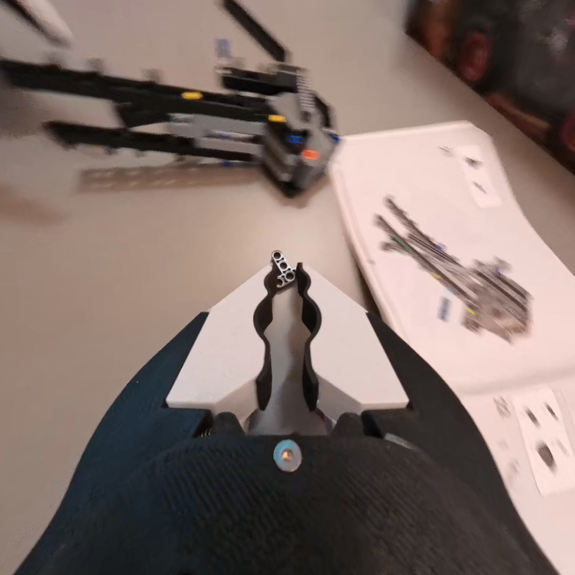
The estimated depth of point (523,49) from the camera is 17 cm.
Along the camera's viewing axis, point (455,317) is 14 cm out.
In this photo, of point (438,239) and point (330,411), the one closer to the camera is point (330,411).
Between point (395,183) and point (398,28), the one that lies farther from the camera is point (398,28).
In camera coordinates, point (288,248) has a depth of 17 cm.
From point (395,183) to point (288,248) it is 10 cm.
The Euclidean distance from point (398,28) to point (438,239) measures 20 cm.
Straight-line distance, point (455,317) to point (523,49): 20 cm.
